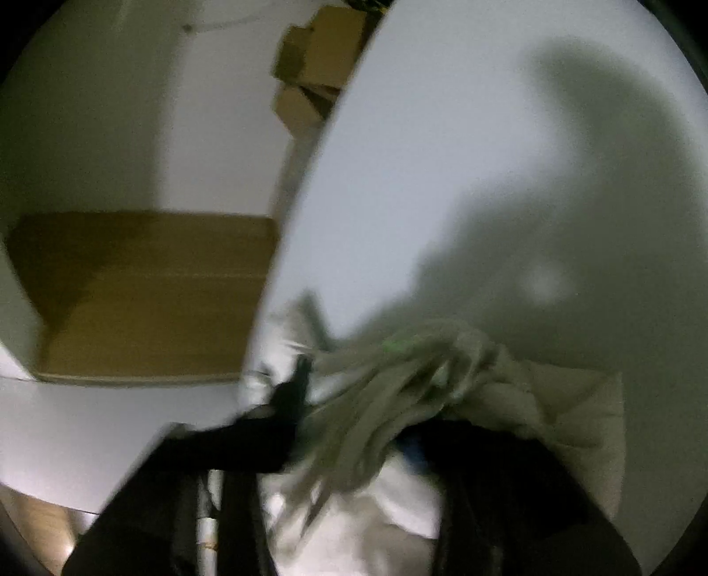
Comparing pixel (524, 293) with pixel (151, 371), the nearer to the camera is pixel (524, 293).
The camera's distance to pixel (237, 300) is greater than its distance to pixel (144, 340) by 33.8 cm.
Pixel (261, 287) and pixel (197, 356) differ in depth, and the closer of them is pixel (197, 356).
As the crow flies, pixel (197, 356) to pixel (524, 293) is 124.8 cm.
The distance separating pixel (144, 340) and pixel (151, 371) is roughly 16.0 cm.
